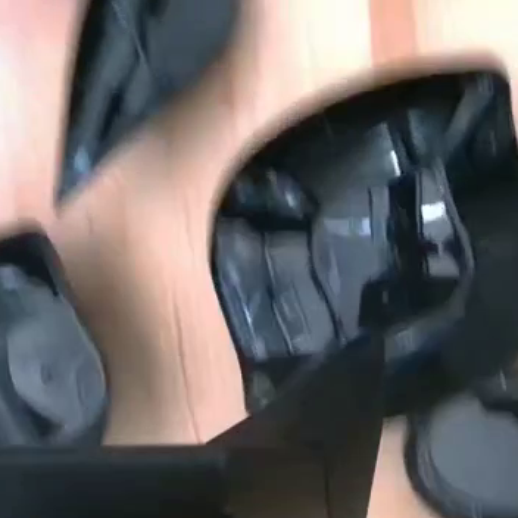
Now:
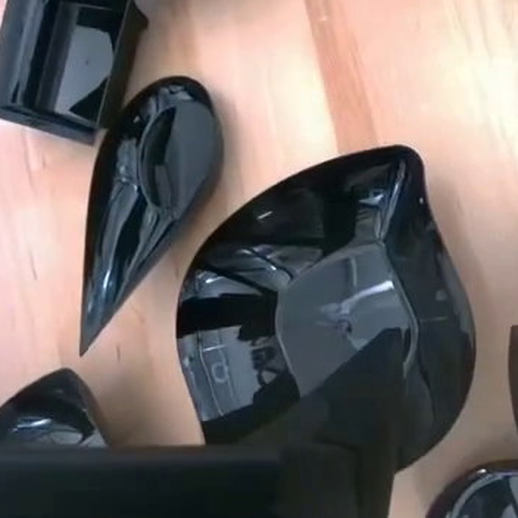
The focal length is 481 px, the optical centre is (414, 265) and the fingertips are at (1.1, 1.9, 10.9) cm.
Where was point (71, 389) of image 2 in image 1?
[40, 248]
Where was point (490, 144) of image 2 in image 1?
out of view
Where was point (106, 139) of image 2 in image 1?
out of view
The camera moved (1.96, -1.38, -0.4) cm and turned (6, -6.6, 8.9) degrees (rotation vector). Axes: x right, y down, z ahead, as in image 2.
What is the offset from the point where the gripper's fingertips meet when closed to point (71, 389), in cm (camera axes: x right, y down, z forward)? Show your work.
Match in image 1: (40, 248)
Lens distortion: small
Corrected for the turn = (40, 248) rotated by (-6, 6.6, -8.9) degrees = (125, 348)
Disparity in x = 125 − 71 = 54 px
Pixels from centre = 125 − 414 = -289 px
Depth = (focal length × move right − pixels from centre × move ahead) ÷ disparity = (481 × 1.96 − (-289) × (-0.4)) ÷ 54 = (942.76 − 115.6) ÷ 54 = 827.16 ÷ 54 = 15.3 cm
Right of the camera = (x − centre x) × depth ÷ focal length = (71 − 414) × 15.3 ÷ 481 = -10.9 cm
Down from the camera = (y − centre y) × depth ÷ focal length = (389 − 265) × 15.3 ÷ 481 = 3.9 cm
Offset = (right, down, depth) − fingertips = (-10.9, 3.9, 15.3) − (1.1, 1.9, 10.9) = (-12.0, 2.0, 4.4) cm
Between the fingers? no
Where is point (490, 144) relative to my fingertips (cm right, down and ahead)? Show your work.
Match in image 1: out of view, so can't triangulate
Estimated depth ≈ 14.0 cm
Right of the camera = (x − centre x) × depth ÷ focal length = (490 − 414) × 14.0 ÷ 481 = 2.2 cm
Down from the camera = (y − centre y) × depth ÷ focal length = (144 − 265) × 14.0 ÷ 481 = -3.5 cm
Offset = (right, down, depth) − fingertips = (2.2, -3.5, 14.0) − (1.1, 1.9, 10.9) = (1.1, -5.4, 3.1) cm
Between the fingers? no
